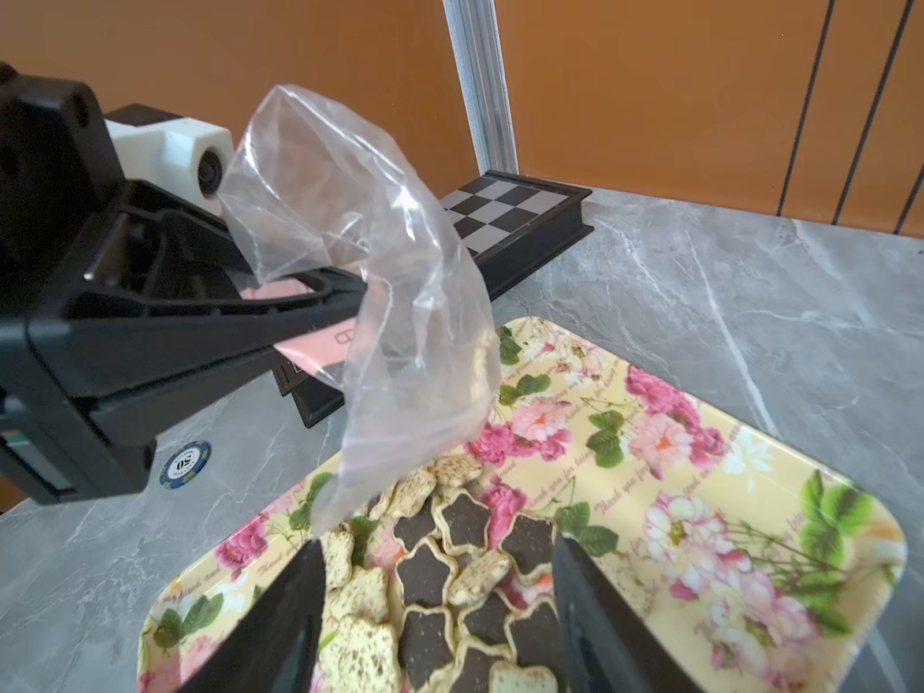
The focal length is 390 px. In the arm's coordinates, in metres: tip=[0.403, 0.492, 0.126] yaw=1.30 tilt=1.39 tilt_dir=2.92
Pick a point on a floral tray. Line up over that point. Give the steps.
Floral tray: at (676, 450)
Going straight down, the gripper lands at: (501, 661)
Error right in the picture ≈ 0.097 m
Error up in the picture ≈ 0.083 m
Picture right, in the arm's axes = (cos(yaw), sin(yaw)) = (cos(1.30), sin(1.30)) = (0.267, 0.964)
Picture up, in the arm's axes = (-sin(yaw), cos(yaw)) = (-0.964, 0.267)
Move = error right × picture right + error up × picture up = 0.097 × (0.267, 0.964) + 0.083 × (-0.964, 0.267) = (-0.054, 0.116) m
New position = tip + move = (0.403, 0.492) + (-0.054, 0.116) = (0.349, 0.608) m
Length of the move = √((-0.054)² + 0.116²) = 0.128 m
Lined up already (within 0.02 m)? 0.128 ≥ 0.02, so no
